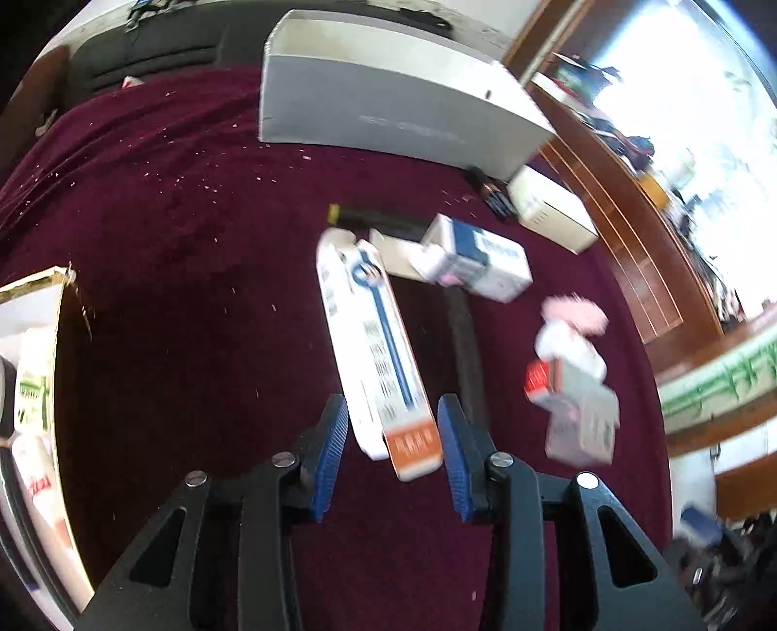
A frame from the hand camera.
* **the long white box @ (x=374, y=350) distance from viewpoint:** 14.8 centimeters
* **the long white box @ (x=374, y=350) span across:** 3.9 centimeters
